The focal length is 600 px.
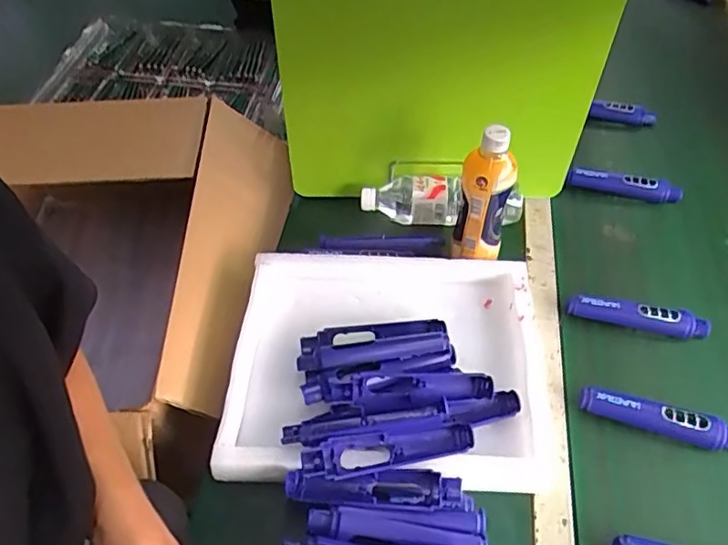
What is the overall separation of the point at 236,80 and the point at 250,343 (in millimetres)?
878

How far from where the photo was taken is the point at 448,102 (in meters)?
0.727

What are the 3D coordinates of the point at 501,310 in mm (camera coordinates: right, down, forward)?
(176, 48, 763)

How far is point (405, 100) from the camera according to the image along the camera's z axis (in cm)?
74.3

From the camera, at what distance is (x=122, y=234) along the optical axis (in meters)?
1.118

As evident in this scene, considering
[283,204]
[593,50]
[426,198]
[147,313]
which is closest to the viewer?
[593,50]

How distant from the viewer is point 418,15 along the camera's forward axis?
1.773 feet

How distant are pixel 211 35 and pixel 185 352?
122.1cm

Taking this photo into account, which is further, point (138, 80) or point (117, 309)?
point (138, 80)

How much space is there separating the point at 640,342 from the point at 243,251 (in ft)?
1.858

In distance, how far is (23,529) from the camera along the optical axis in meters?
0.319

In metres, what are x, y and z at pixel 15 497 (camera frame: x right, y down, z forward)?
(-0.183, 0.118, 0.314)

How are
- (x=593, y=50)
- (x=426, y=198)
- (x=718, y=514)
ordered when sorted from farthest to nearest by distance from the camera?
(x=426, y=198) > (x=718, y=514) > (x=593, y=50)

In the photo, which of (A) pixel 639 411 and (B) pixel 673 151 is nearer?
(A) pixel 639 411

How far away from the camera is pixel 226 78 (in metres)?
1.405

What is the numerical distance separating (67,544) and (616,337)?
652 millimetres

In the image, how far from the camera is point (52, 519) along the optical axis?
0.333 meters

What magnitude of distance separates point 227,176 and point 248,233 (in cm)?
11.0

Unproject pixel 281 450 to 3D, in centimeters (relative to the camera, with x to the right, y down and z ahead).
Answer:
(-8.7, 18.8, 62.7)

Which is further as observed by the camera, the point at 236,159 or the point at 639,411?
the point at 236,159

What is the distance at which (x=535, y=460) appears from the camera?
2.061ft

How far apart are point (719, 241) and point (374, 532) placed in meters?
0.644

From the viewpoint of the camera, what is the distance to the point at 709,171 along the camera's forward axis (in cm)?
98.3
